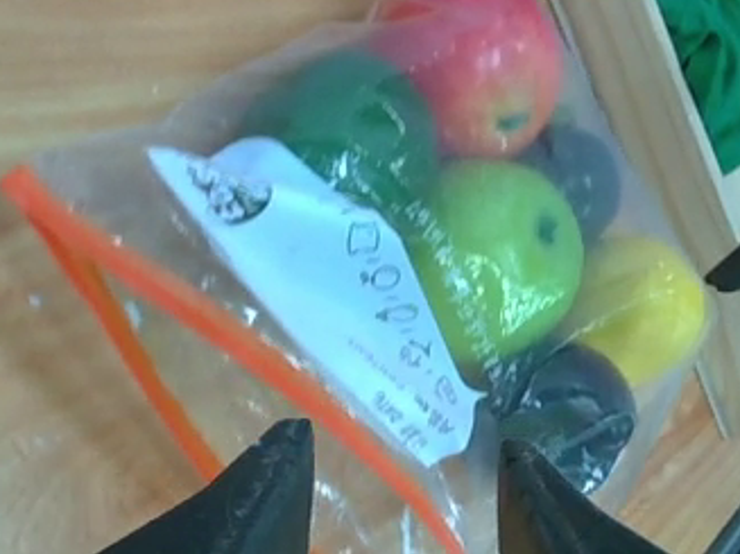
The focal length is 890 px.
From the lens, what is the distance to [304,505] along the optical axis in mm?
135

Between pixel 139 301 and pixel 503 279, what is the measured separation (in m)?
0.123

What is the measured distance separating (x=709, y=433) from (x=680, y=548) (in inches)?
3.60

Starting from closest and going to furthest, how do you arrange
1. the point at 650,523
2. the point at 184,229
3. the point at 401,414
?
the point at 184,229 < the point at 401,414 < the point at 650,523

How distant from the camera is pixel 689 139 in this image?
1.659ft

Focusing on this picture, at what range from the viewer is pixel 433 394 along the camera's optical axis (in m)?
0.295

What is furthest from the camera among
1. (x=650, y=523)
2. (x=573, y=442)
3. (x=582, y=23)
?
(x=582, y=23)

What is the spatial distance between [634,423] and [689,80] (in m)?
0.252

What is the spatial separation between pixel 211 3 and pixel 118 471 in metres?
0.177

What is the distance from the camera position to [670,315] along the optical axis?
1.241 feet

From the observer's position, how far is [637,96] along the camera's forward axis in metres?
0.517

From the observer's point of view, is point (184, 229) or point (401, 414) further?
point (401, 414)

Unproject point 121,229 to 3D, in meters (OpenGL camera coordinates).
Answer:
(-0.064, 0.012, -0.232)

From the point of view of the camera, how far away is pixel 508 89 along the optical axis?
0.330 meters

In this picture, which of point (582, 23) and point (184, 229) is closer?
point (184, 229)

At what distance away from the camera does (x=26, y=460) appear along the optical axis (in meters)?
0.238

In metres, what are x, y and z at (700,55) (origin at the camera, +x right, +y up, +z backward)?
(0.190, 0.127, -0.508)

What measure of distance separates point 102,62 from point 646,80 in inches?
13.03

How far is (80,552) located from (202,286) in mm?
81

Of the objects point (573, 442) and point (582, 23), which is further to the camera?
point (582, 23)

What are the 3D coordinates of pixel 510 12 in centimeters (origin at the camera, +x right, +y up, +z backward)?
(5.2, 9.8, -33.4)

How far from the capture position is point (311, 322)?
26.4 centimetres

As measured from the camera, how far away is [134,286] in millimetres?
223
